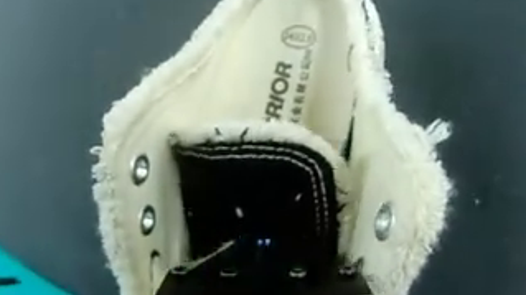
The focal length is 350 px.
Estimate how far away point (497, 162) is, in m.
0.148
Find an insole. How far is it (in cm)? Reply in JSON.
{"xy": [279, 70], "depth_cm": 16.4}
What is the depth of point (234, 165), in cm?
11.8
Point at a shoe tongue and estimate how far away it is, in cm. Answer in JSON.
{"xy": [258, 190], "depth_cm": 12.1}
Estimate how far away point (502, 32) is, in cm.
15.8
